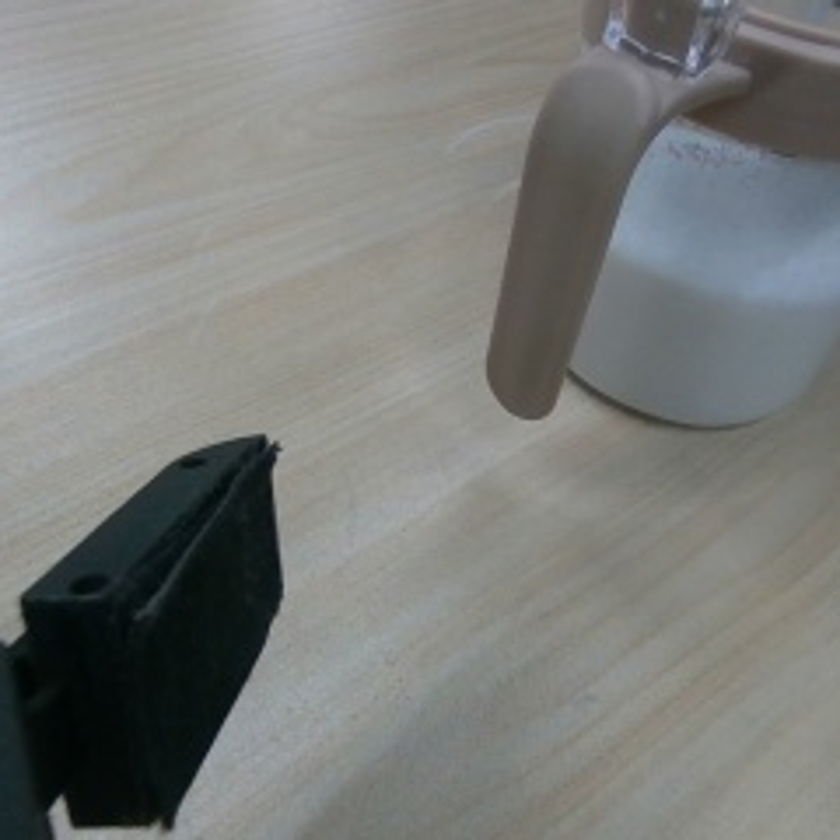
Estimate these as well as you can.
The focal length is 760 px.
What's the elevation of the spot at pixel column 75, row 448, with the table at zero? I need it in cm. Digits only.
0.0

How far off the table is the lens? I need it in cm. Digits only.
14.5

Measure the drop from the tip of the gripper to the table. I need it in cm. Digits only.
5.2

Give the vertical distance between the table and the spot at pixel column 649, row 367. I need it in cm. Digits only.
1.7

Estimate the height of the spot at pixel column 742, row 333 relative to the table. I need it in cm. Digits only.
3.2

